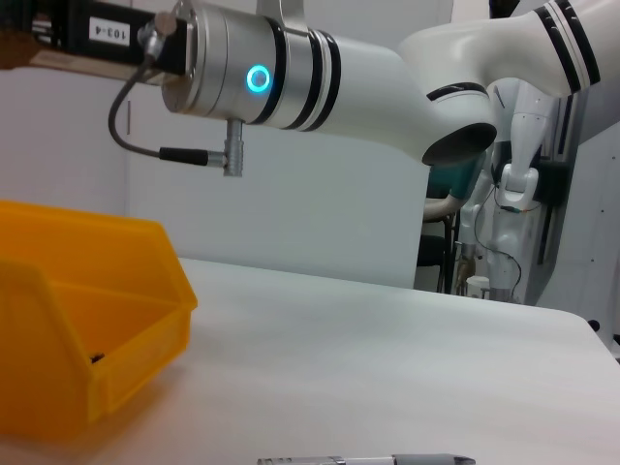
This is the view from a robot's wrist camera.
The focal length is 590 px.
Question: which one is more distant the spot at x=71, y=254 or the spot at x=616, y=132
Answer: spot at x=616, y=132

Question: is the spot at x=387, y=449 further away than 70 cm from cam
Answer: No.

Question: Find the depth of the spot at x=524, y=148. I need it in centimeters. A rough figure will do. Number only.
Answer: 175

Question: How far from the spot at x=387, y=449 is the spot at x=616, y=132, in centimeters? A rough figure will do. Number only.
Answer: 173

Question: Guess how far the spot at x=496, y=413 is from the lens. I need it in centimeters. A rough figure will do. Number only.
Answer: 46

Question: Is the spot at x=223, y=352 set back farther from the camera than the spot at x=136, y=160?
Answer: No.

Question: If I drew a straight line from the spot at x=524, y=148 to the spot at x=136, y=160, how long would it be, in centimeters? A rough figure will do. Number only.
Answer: 131

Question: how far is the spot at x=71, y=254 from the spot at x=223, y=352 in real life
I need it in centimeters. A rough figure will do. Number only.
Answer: 15

